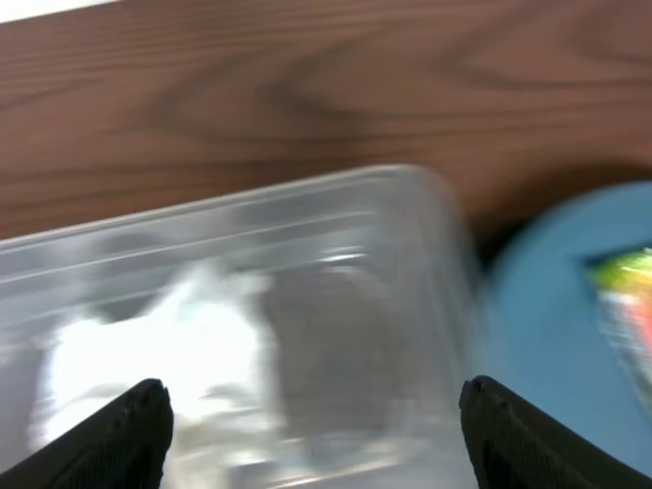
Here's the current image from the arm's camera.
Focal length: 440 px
Input: What depth would a depth sensor at the camera report for point (x=632, y=116)? (Unit: centimeters)
Output: The depth is 28.3 cm.
Input: What depth would a depth sensor at the camera report for point (x=603, y=264)? (Unit: centimeters)
Output: The depth is 24.6 cm.
Input: What depth would a depth sensor at the camera report for point (x=198, y=416)? (Unit: centimeters)
Output: The depth is 23.5 cm.
Input: What depth would a depth sensor at the camera report for point (x=105, y=438)? (Unit: centimeters)
Output: The depth is 6.6 cm.
Input: What depth would a depth sensor at the camera report for point (x=461, y=256)? (Unit: centimeters)
Output: The depth is 26.1 cm.
Input: What depth would a depth sensor at the camera report for point (x=332, y=177)? (Unit: centimeters)
Output: The depth is 27.8 cm.
